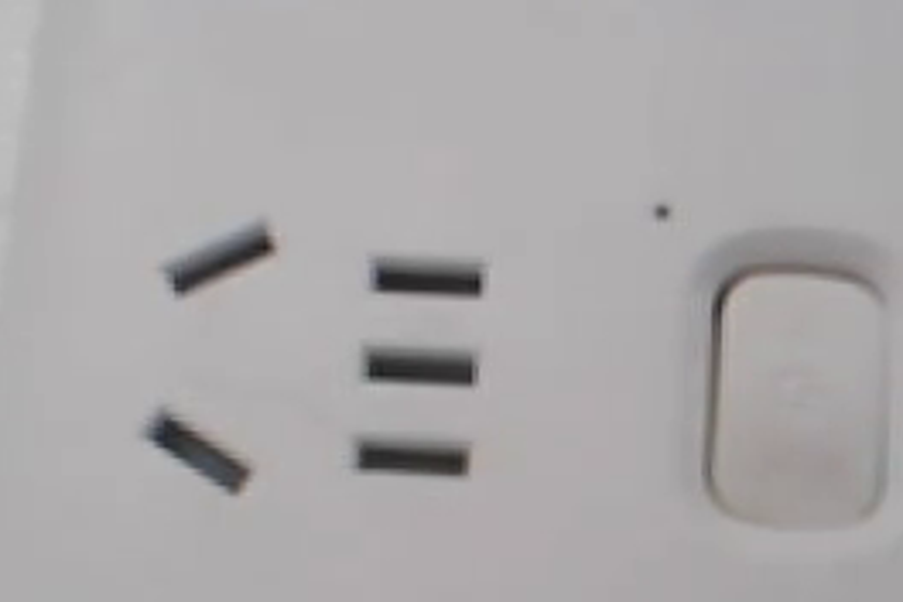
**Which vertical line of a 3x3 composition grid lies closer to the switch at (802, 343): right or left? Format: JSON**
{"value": "right"}

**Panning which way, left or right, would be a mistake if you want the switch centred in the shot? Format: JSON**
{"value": "left"}

